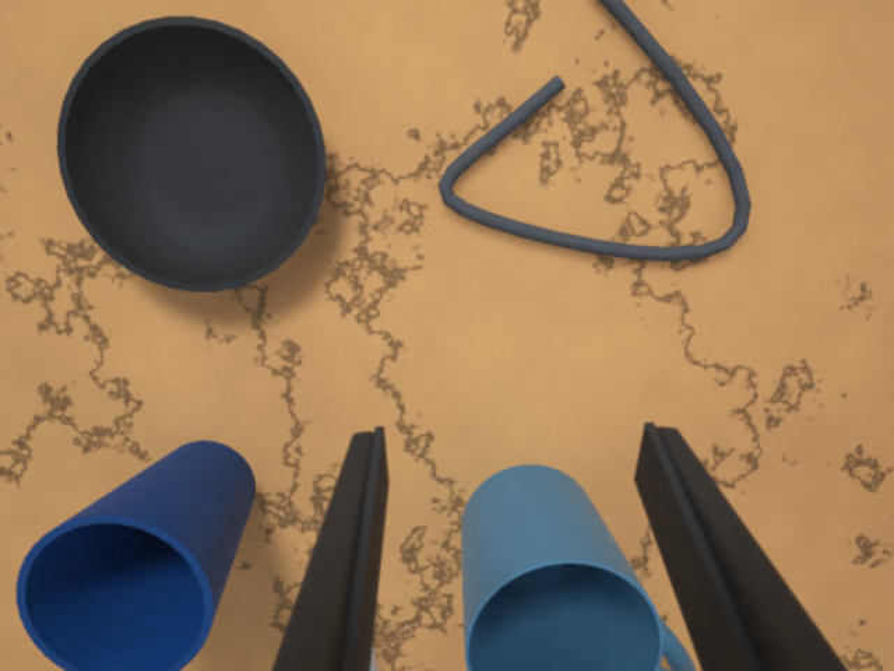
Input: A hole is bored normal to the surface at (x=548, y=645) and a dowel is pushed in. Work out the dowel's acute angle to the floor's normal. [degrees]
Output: ~88 deg.
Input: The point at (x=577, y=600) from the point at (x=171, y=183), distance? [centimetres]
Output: ~26 cm.
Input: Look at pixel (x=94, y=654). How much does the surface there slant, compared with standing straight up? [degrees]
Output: ~7 deg.
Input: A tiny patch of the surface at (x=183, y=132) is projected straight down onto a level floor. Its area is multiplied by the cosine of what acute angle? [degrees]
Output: ~0 deg.
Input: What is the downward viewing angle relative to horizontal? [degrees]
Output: ~78 deg.
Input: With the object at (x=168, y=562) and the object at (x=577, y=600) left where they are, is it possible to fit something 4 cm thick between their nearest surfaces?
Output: Yes.
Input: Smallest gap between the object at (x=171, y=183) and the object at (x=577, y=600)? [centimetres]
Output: ~14 cm.
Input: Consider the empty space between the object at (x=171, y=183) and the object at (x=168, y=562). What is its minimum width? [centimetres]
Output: ~7 cm.
